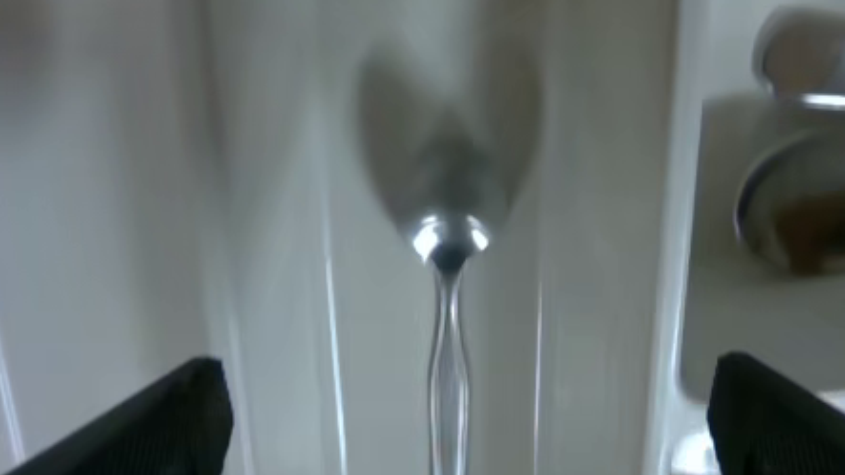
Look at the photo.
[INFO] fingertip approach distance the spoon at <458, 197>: 6.8 cm
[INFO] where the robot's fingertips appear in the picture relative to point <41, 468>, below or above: above
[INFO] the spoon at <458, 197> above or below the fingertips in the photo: above
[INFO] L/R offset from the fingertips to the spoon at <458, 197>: 0.4 cm left
